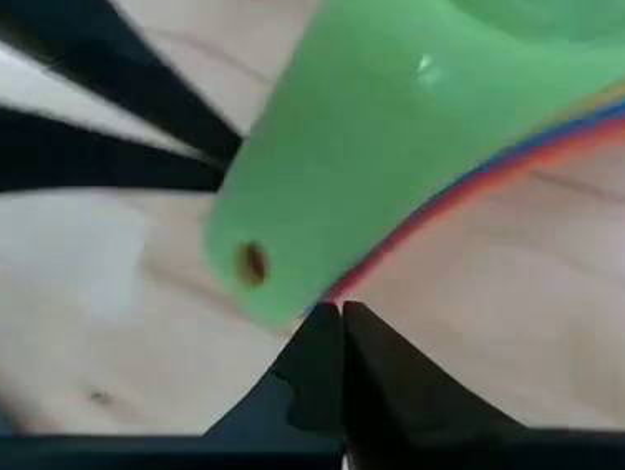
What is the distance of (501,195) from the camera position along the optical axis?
0.15m

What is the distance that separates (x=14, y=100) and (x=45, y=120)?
0.14 m

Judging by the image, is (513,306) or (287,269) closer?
(287,269)

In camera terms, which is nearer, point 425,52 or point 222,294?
point 425,52

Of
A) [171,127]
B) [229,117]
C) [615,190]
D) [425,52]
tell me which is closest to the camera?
[425,52]

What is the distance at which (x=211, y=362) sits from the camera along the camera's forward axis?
183mm

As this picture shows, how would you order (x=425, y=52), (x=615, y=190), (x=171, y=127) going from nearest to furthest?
(x=425, y=52) → (x=171, y=127) → (x=615, y=190)

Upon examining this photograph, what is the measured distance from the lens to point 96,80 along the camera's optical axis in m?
0.10

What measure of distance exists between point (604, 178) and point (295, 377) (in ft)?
0.35

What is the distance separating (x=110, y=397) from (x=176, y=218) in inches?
2.95

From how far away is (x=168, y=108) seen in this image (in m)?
0.11

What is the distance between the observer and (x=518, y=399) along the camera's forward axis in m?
0.15

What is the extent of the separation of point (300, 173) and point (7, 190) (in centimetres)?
5.5

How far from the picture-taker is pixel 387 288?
160 millimetres

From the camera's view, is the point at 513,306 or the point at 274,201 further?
the point at 513,306

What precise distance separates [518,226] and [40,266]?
17.9cm

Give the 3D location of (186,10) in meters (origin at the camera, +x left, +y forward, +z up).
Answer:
(0.044, 0.184, 0.078)

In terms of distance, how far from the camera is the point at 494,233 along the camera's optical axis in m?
0.15

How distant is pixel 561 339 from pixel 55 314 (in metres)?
0.18

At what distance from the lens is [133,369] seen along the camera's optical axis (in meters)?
0.20

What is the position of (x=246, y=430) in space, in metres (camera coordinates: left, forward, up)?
(0.007, 0.059, -0.022)

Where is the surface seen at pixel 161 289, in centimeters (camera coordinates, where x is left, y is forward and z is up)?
(5.4, 19.0, -2.0)

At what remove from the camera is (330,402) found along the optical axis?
66mm
